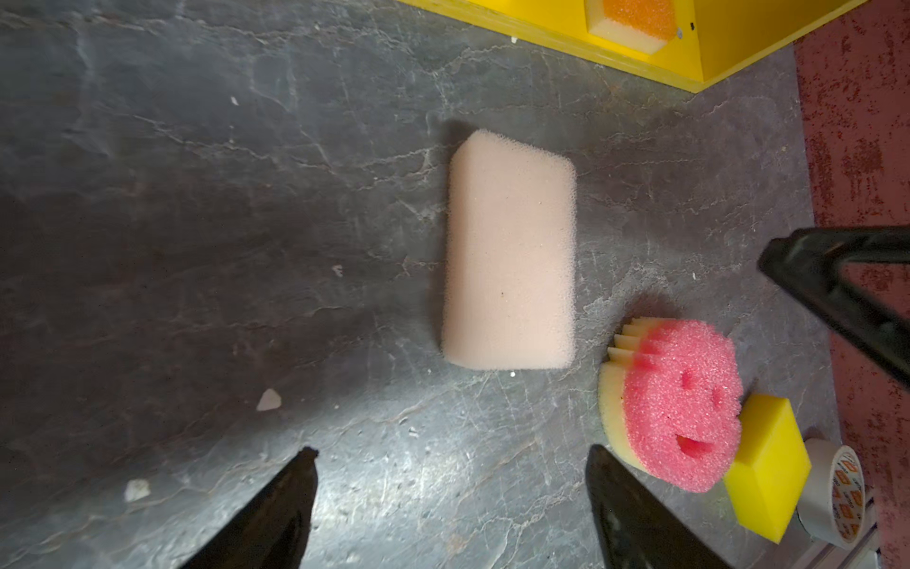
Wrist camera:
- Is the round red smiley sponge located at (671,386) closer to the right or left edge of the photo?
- right
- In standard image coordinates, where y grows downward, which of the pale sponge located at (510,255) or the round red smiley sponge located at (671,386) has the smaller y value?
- the pale sponge
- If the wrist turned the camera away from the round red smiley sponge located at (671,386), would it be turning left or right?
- left
